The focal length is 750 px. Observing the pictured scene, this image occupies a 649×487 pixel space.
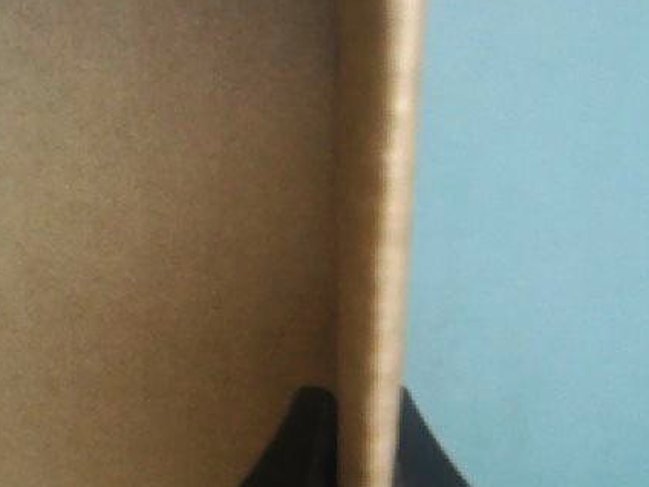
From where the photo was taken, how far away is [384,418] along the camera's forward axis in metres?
0.07

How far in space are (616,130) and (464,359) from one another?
99mm

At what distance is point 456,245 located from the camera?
25.7cm

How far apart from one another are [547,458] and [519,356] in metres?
0.04

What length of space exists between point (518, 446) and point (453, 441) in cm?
2.3

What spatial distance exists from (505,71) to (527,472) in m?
0.14

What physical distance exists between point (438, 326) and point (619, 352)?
6.7 cm

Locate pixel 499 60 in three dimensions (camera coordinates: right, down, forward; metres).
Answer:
(0.061, -0.064, 0.264)

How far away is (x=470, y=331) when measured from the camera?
0.842 feet

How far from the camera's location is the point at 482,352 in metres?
0.26

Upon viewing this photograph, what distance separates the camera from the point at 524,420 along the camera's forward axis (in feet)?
0.85

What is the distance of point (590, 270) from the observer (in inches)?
10.47

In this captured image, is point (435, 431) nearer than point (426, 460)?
No

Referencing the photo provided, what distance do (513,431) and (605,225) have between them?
0.08 m

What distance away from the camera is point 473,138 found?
26.0cm

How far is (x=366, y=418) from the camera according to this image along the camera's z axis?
7.2 cm

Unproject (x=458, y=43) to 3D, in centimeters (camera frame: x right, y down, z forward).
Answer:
(4.6, -6.9, 26.1)

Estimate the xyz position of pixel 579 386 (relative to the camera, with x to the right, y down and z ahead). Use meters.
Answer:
(0.089, 0.050, 0.263)

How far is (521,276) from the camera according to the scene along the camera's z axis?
261mm

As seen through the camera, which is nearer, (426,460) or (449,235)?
(426,460)
